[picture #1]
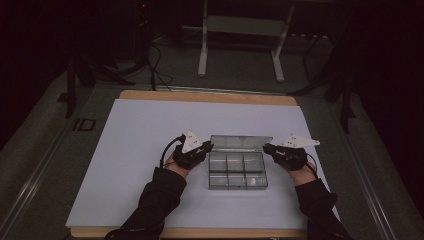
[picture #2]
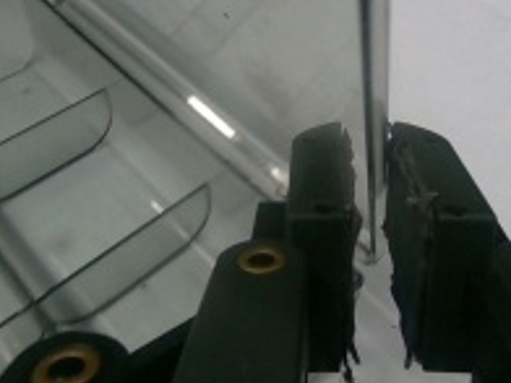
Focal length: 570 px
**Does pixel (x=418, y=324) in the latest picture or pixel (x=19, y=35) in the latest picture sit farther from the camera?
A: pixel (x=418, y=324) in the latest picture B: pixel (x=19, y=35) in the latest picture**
B

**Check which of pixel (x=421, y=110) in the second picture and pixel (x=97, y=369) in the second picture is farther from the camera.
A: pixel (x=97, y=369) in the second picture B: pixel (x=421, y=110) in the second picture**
B

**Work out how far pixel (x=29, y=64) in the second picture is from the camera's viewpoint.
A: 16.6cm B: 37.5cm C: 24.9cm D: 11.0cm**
C

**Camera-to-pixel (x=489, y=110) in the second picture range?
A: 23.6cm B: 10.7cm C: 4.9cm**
A

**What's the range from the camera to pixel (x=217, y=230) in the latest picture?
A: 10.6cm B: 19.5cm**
B

